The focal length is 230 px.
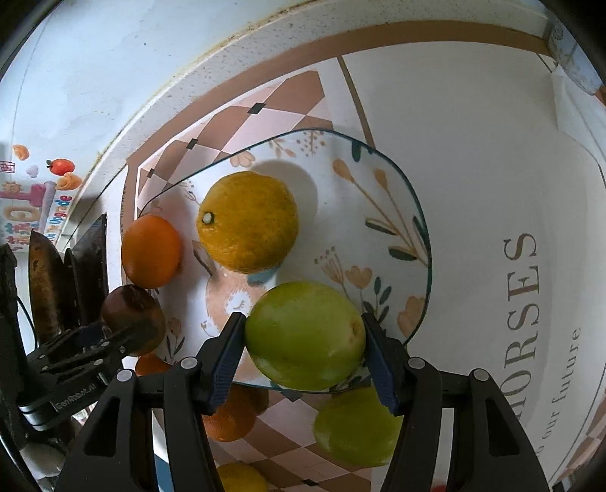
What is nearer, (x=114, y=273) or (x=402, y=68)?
(x=402, y=68)

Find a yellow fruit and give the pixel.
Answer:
[242, 481]

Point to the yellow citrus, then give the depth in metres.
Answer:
[248,221], 0.105 metres

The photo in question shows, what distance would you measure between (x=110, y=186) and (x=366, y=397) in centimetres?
47.5

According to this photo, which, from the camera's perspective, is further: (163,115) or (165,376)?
(163,115)

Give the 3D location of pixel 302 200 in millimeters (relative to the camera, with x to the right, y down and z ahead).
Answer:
(1, -36, 145)

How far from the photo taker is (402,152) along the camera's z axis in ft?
0.422

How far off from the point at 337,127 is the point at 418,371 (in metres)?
0.154

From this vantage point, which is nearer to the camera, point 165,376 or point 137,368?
point 165,376

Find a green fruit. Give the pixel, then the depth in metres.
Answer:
[303,340], 0.083 metres

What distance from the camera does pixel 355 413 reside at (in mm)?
102

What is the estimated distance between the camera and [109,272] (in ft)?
0.953

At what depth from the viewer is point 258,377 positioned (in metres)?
0.139

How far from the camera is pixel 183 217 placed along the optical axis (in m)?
0.189

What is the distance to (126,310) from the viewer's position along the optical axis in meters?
0.141

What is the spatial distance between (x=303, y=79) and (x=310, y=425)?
0.284m

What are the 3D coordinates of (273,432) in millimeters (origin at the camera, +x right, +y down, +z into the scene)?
(-25, 155, 163)

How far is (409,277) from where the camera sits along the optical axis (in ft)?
0.353

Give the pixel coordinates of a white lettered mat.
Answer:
[522, 302]

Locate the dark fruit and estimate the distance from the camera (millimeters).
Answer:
(132, 314), 141 millimeters

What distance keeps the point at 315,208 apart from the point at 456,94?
0.455 ft

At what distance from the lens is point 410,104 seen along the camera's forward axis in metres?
0.124
